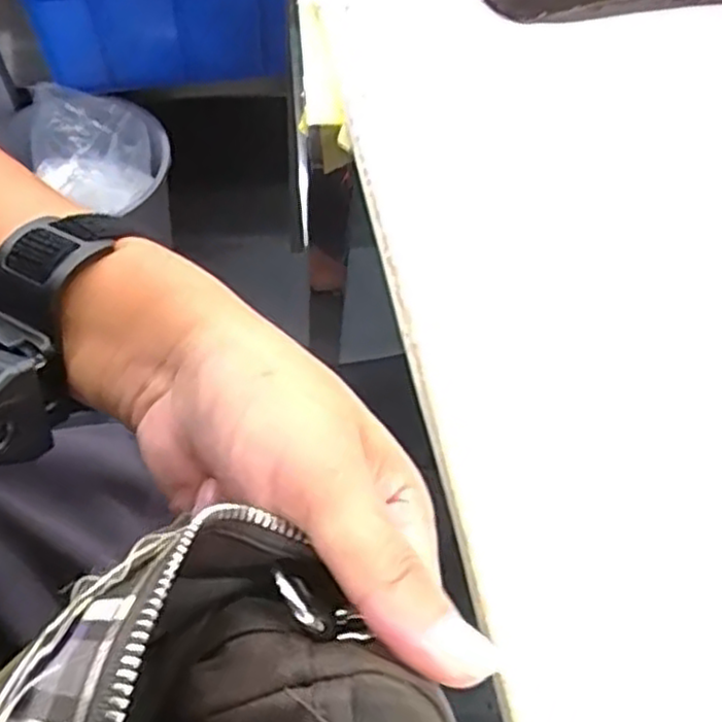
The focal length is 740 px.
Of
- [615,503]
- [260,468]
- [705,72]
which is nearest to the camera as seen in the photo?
[260,468]

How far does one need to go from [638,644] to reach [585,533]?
140 millimetres

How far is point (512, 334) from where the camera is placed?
88.2 centimetres

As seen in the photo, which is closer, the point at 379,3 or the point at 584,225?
the point at 379,3

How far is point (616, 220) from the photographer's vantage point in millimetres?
743

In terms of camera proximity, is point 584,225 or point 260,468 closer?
point 260,468

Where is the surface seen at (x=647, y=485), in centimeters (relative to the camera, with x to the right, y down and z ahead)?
(35.4, 15.2, 94.2)

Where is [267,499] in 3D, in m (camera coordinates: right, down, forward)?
(-0.025, 0.037, 0.200)

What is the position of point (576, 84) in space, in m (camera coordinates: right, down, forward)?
(0.164, -0.211, 0.556)

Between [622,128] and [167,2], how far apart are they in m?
0.658

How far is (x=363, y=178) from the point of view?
39.3 cm

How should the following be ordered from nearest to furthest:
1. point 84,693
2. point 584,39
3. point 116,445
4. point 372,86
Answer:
point 84,693 → point 116,445 → point 584,39 → point 372,86

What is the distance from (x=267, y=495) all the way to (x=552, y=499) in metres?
0.845

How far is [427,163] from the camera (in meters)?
0.712

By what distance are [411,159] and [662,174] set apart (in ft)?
0.767

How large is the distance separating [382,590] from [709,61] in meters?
0.515

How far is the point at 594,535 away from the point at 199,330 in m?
0.850

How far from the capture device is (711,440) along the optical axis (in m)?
0.907

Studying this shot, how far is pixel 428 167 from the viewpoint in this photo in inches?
28.17

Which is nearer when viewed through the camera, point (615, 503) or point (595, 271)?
point (595, 271)

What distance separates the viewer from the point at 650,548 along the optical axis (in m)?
0.950

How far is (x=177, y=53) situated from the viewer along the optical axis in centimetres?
100.0

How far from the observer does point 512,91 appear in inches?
22.25
